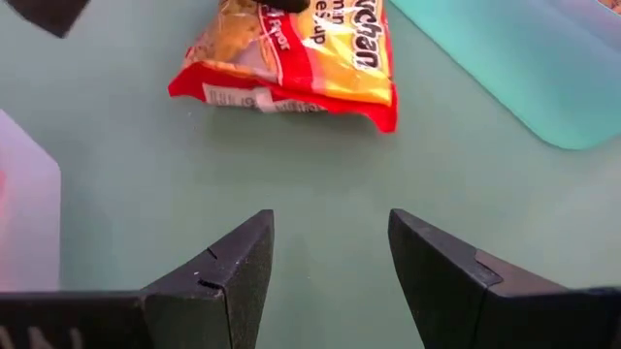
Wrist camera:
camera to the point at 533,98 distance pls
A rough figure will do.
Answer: 18 centimeters or so.
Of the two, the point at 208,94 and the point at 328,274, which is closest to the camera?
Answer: The nearer one is the point at 328,274.
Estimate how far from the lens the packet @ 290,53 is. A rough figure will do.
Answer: About 15 centimeters from the camera.
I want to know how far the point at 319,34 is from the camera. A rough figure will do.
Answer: It's about 16 centimeters away.
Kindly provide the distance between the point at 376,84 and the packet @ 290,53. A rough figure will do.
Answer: Best guess: 4 centimeters.
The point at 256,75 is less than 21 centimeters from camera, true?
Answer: Yes
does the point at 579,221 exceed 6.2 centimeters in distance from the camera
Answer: Yes
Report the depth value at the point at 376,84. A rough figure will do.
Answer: 15 centimeters.
